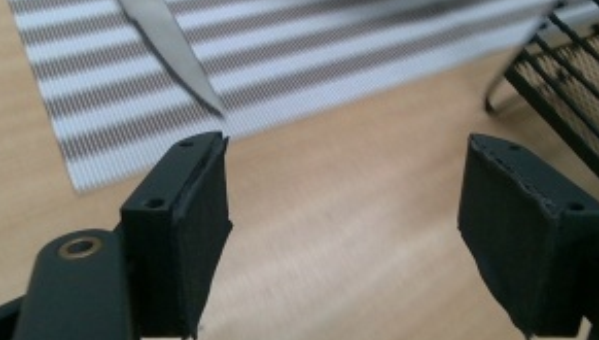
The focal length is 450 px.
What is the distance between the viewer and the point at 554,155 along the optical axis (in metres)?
0.217

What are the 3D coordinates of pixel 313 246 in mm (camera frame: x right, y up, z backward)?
(6, -29, -173)

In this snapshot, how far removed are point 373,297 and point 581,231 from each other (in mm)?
102

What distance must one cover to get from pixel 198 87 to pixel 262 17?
2.38 inches

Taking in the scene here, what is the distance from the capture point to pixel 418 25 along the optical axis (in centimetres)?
25.6

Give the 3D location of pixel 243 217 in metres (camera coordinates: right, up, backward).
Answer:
(-0.021, -0.018, -0.175)

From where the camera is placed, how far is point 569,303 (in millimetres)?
76

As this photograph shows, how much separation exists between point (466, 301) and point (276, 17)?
0.169m

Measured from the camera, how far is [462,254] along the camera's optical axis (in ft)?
0.591

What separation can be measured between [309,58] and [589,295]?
17.8cm

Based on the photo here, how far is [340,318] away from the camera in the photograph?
15.9 cm

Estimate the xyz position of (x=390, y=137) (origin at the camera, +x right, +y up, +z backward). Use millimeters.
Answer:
(43, 15, -208)

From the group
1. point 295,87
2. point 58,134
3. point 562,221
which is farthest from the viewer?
point 295,87

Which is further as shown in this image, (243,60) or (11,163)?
(243,60)

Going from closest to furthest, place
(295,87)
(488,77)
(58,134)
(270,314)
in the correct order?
(270,314)
(58,134)
(295,87)
(488,77)

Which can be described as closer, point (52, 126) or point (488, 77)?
point (52, 126)

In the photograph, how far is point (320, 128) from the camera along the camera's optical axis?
20.4 cm

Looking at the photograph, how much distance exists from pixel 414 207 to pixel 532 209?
4.41 inches

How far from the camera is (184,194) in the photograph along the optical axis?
0.083m

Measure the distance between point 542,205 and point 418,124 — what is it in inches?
5.65

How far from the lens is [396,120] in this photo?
0.701 feet

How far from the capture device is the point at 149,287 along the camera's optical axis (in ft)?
0.261

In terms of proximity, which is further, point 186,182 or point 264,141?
point 264,141
